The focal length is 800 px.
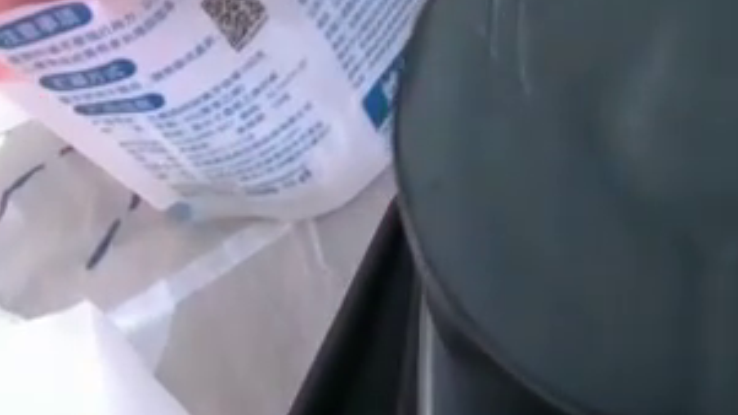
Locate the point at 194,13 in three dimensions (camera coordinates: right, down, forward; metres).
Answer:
(-0.037, -0.043, 0.187)

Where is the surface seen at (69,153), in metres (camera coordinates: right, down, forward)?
(-0.092, -0.017, 0.270)

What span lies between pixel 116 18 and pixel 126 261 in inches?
3.89

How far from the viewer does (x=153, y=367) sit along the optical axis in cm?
24.4

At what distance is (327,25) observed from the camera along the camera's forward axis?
216 mm

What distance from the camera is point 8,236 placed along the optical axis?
0.860 ft

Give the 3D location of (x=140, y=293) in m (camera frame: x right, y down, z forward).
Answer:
(-0.067, 0.026, 0.252)

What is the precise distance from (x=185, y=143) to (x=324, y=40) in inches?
1.76

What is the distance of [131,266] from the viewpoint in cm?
25.5

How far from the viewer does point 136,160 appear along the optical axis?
0.720 ft

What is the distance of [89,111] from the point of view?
7.82 inches

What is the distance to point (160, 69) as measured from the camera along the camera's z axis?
19.0cm

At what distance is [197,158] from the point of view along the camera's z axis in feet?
0.725

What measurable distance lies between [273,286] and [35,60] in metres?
0.095

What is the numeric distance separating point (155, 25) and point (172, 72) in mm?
12

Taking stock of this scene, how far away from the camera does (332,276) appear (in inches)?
9.61
